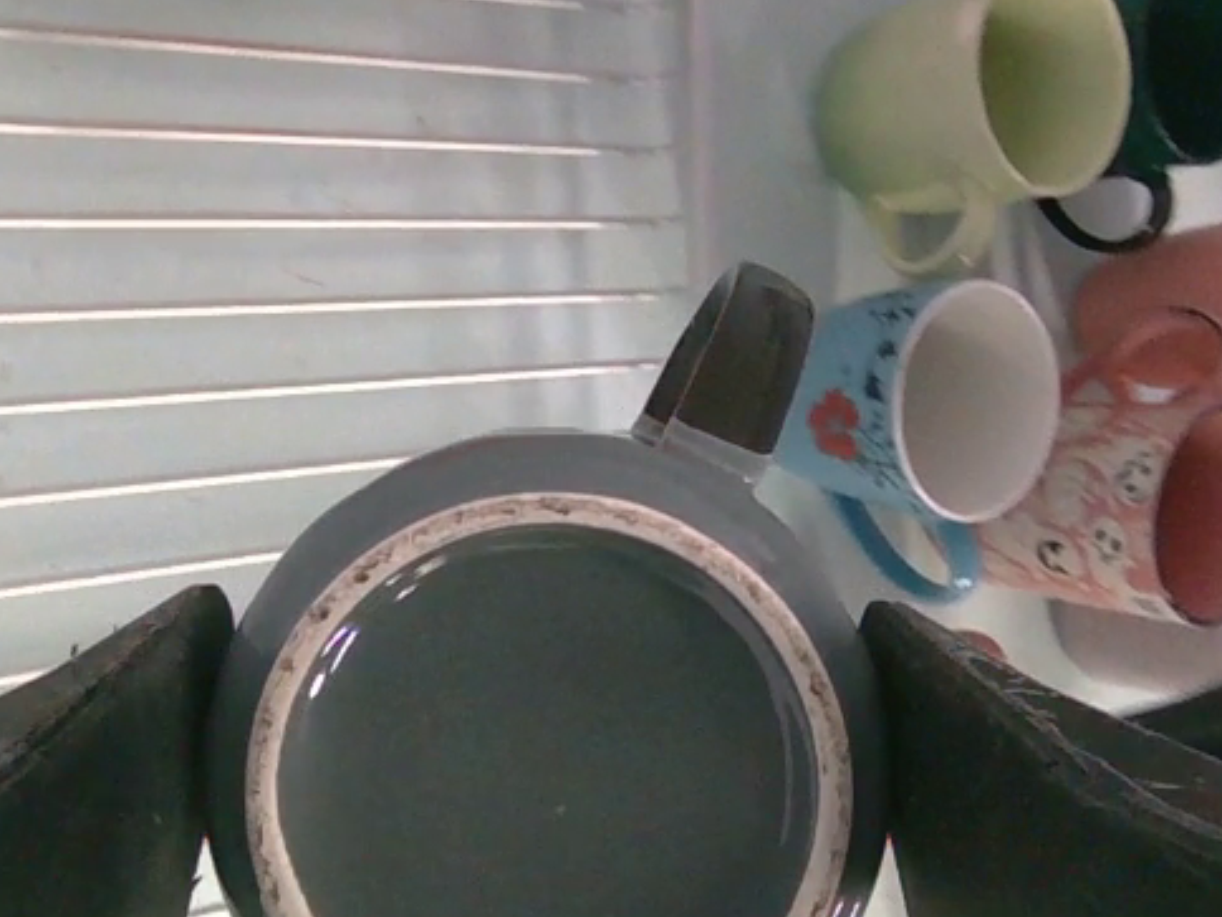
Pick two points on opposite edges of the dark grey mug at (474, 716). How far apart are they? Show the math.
True span: about 7.6 cm
Endpoints: (207, 761), (865, 652)
Span in the image = sqrt((865 - 207)^2 + (761 - 652)^2) = 667 px
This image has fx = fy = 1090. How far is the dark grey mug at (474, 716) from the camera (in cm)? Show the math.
Distance from the camera = focal length * true span / span in the image = 1090 * 7.6 / 667 = 12.4 cm
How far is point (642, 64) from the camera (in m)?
0.413
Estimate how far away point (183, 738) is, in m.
0.120
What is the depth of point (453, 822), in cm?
12.4
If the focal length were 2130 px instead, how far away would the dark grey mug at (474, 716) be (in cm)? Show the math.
Distance from the camera = focal length * true span / span in the image = 2130 * 7.6 / 667 = 24.3 cm
